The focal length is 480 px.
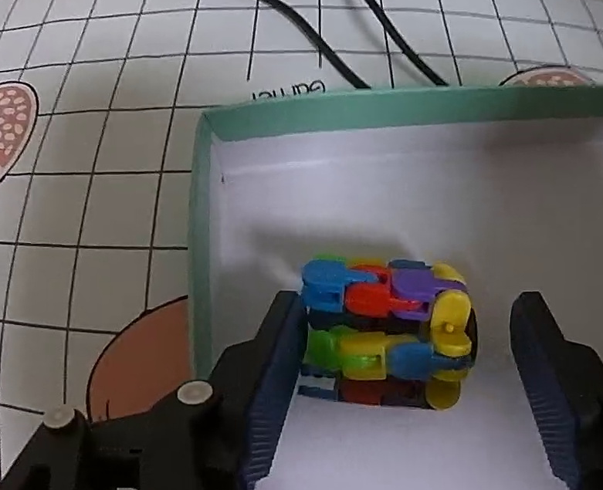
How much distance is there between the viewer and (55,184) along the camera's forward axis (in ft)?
0.55

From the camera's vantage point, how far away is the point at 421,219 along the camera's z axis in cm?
15.0

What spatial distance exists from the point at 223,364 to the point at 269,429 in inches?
0.62

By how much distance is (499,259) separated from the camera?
0.14 meters

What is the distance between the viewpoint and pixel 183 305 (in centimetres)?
14.9

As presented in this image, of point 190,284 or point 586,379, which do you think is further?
point 190,284

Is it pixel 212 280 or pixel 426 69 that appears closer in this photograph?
pixel 212 280

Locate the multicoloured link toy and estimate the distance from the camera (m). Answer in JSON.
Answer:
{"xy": [389, 335], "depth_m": 0.107}

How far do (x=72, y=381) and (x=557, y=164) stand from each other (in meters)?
0.19

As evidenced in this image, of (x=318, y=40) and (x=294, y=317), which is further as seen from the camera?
(x=318, y=40)

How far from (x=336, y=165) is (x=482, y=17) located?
0.11m

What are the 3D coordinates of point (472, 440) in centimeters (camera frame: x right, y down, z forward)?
(4.7, 5.8, 12.4)

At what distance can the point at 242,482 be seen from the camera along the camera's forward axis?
7.4 cm

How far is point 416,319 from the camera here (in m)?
0.10

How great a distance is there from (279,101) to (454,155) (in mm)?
64

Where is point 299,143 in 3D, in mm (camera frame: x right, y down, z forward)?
(-1, -32, 151)

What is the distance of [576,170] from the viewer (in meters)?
0.15

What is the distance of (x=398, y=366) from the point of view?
0.336ft
